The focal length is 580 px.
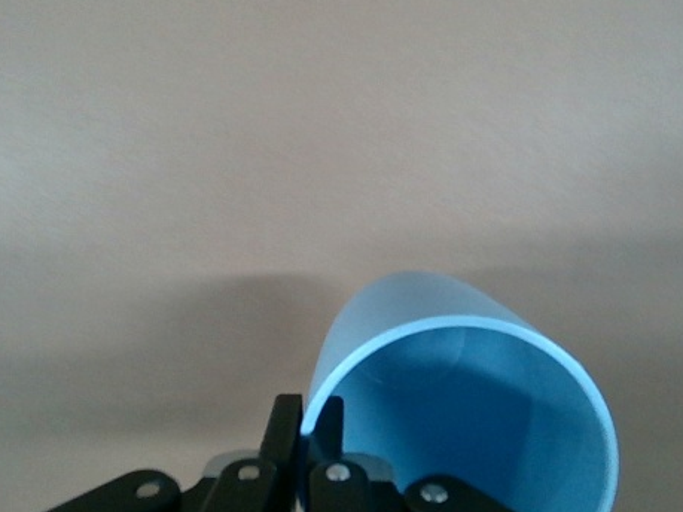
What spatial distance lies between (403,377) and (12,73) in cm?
24.5

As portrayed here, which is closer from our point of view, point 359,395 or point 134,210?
point 359,395

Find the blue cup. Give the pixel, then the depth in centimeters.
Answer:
(472, 414), 21.2 centimeters

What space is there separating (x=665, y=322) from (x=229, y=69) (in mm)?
285

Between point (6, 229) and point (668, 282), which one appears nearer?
point (6, 229)

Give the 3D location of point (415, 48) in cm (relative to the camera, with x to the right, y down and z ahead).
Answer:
(4.0, -11.2, 30.7)

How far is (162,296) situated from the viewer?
0.305 metres

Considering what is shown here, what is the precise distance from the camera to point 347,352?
13.4cm

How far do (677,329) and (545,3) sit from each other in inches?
7.95

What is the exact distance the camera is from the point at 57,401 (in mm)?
305

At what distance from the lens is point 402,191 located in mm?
313

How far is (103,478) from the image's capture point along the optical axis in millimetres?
310

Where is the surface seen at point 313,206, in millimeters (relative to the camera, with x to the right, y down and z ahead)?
(-15, -27, 309)

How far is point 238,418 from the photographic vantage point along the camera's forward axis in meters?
0.315

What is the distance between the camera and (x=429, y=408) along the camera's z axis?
23.1 cm

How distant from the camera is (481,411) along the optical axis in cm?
20.9

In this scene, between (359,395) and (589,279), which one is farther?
(589,279)

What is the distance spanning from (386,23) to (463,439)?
0.215 m
